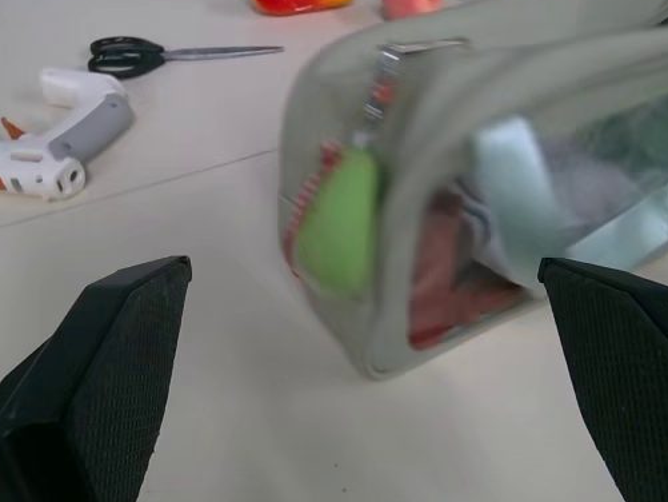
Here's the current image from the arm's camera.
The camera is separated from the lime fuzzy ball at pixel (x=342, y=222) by 17.5 cm.
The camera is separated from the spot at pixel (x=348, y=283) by 17.8 cm.
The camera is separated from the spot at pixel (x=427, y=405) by 26.7 cm.
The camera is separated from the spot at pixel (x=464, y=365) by 28.2 cm.
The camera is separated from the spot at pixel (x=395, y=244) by 19.3 cm.
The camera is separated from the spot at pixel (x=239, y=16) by 51.3 cm.
